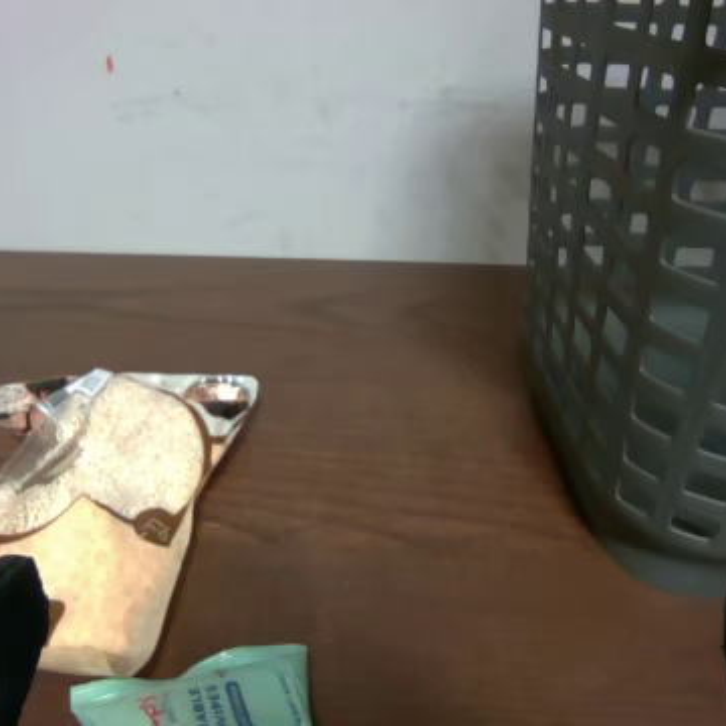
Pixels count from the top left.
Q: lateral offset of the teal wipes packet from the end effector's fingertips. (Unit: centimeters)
3.8cm left or so.
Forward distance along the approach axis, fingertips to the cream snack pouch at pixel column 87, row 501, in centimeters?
Approx. 18.1cm.
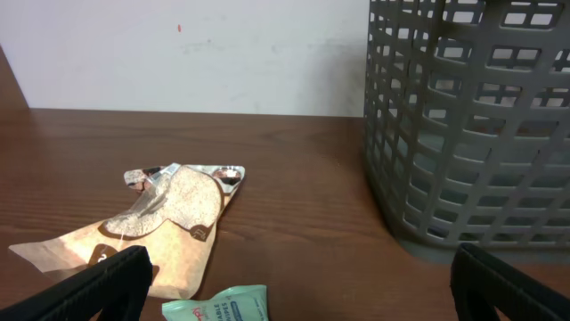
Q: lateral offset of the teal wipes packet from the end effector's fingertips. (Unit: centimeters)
3.8cm left or so.
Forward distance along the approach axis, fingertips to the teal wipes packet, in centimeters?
Approx. 8.3cm.
